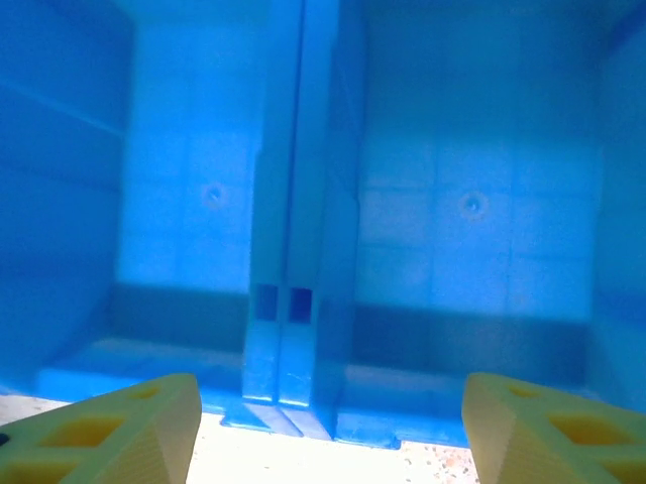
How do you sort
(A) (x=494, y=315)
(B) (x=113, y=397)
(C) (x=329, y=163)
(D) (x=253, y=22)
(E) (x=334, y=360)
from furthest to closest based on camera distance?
(D) (x=253, y=22), (A) (x=494, y=315), (E) (x=334, y=360), (C) (x=329, y=163), (B) (x=113, y=397)

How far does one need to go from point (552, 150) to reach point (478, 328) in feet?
0.342

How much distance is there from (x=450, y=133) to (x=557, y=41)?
0.075 metres

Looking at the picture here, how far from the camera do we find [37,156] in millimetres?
198

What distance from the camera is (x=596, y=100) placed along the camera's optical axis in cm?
20.9

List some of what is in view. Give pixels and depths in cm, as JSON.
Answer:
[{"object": "divider", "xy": [298, 202], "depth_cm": 12.7}]

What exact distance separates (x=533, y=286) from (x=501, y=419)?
159 millimetres

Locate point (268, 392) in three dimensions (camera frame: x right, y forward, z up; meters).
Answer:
(-0.018, 0.125, -0.047)

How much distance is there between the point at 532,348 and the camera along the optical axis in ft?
0.692

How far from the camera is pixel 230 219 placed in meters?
0.239

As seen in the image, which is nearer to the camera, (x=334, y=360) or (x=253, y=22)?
(x=334, y=360)

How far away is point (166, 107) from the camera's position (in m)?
0.247

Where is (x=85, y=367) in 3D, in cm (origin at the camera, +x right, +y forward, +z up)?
(-12.6, 20.6, -6.4)

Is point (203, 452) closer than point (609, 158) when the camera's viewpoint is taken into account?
No

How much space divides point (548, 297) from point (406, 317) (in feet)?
0.250

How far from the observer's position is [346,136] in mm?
170

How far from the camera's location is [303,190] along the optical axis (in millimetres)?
127

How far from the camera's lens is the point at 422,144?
0.732 feet
